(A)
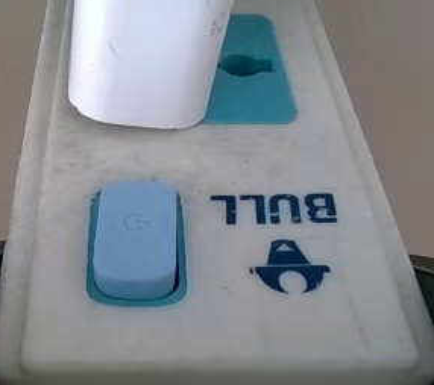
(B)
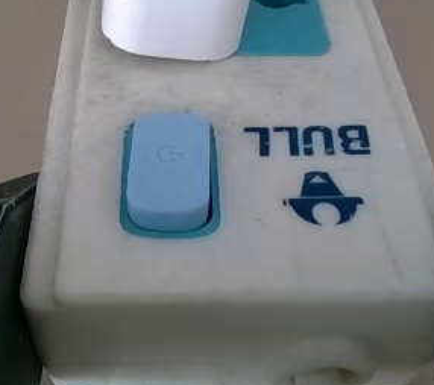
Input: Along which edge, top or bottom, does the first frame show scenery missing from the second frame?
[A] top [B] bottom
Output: [A] top
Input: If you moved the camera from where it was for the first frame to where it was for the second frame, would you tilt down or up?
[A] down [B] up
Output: [A] down
